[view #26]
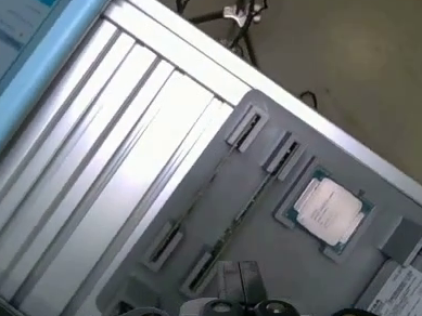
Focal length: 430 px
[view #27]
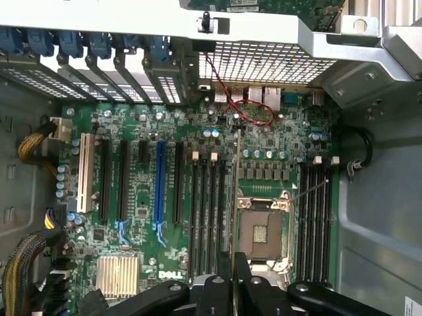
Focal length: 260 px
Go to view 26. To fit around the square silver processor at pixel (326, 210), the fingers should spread 5.1 centimetres.
